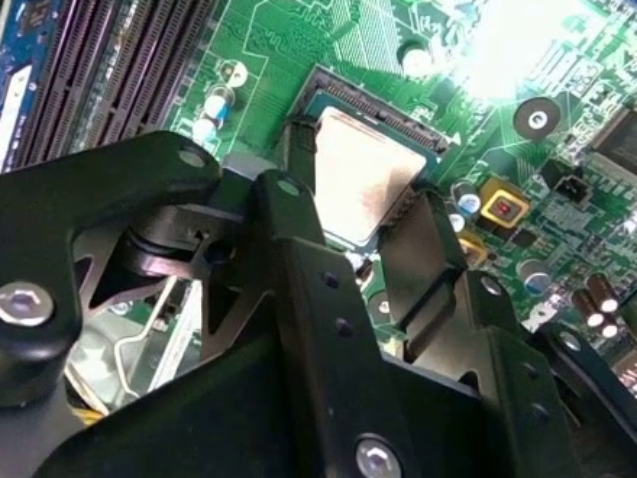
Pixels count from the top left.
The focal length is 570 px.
**Is the surface at (488, 339) or is the dark socket located at (372, 109) the farther one from the camera?**
the dark socket located at (372, 109)

**Has the green motherboard located at (330, 7) got more than 300 mm of space between it and the camera? (yes/no)**
no

**The surface at (41, 264) is how far from the camera, in mm?**
roughly 71 mm

**Say whether the surface at (416, 248) is located less than 300 mm from the camera that shot this. (yes/no)**
yes

**For this image, determine the depth of the surface at (482, 306). (in mm)**
roughly 118 mm

**which one is more distant the surface at (448, 229) or the surface at (375, 384)**
the surface at (448, 229)

**Estimate the distance from the camera to the surface at (563, 25). (in mm)**
roughly 141 mm

**distance the green motherboard located at (330, 7) and the surface at (563, 25)
(in mm)**
roughly 58 mm

